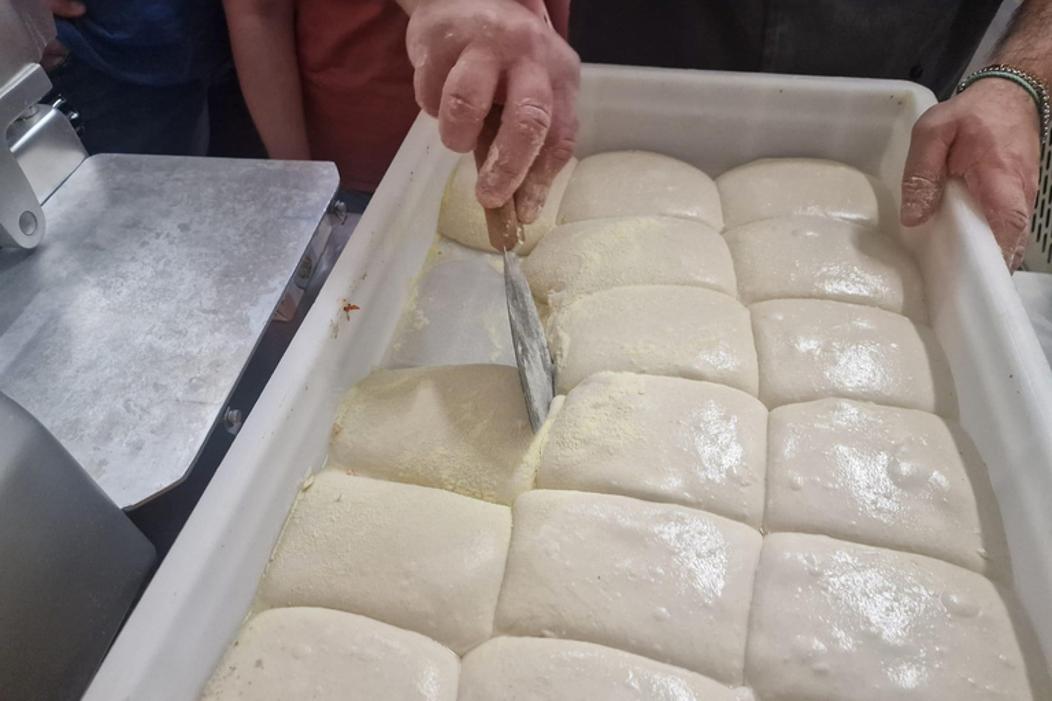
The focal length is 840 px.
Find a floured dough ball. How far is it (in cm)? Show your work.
Pixel: (630, 578)
Opposite edges: (510, 553), (748, 605)
Span in pixels = sqrt((748 - 510)^2 + (605 - 553)^2) = 244 px
Actual span: about 12.5 cm
Depth = focal length * actual span / span in pixels = 840 * 12.5 / 244 = 43.0 cm
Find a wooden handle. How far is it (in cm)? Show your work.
Pixel: (504, 212)
Opposite edges: (489, 111), (506, 249)
Span in pixels = sqrt((506 - 489)^2 + (249 - 111)^2) = 139 px
Actual span: about 8.5 cm
Depth = focal length * actual span / span in pixels = 840 * 8.5 / 139 = 51.4 cm
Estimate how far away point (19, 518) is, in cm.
35.9
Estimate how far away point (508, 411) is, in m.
0.507
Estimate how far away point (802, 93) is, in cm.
66.7
